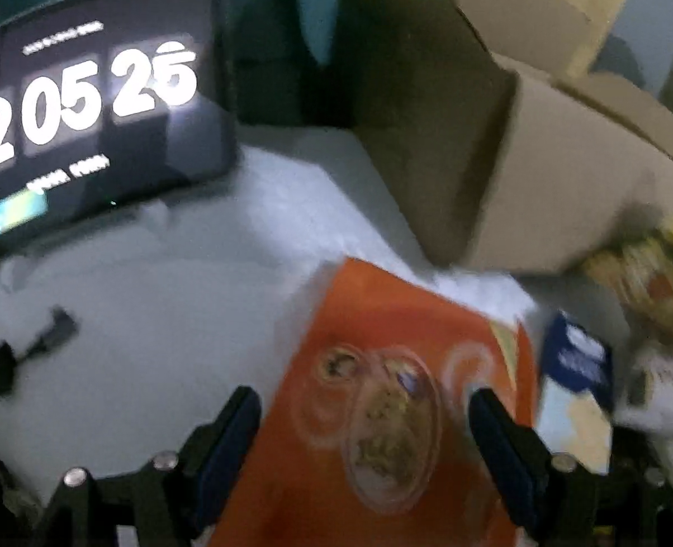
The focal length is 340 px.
**For this image, determine the depth of the spot at pixel [547, 406]. Report lengths in centimeters. A rough figure will do. Number only.**
13

**Estimate depth: the spot at pixel [192, 515]. Report lengths in centimeters. A rough figure will do. Number only.**
6

**For my depth test, please say which of the spot at pixel [274, 529] and the spot at pixel [81, 170] is the farther object.**
spot at pixel [81, 170]

**Which sits further from the lens, the spot at pixel [205, 510] or the spot at pixel [379, 396]?**
spot at pixel [379, 396]

**Find the distance between the spot at pixel [197, 387] and the camera. Report lengths in centimeters. A rough figure will do. Number only.**
13

